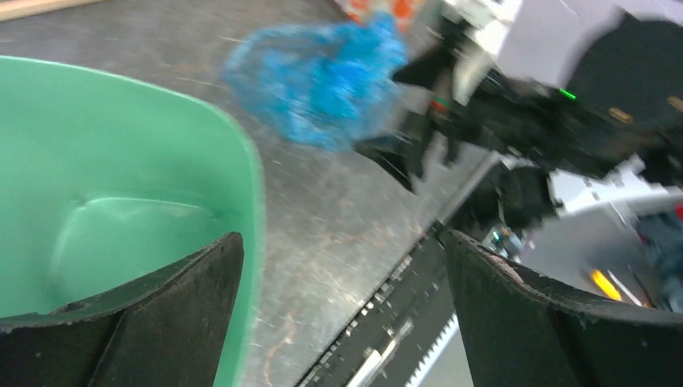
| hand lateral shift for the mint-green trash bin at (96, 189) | Left 11 in |
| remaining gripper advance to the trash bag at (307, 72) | 15 in |
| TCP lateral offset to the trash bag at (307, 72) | Left 2 in |
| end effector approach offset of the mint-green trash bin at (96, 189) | 7 in |
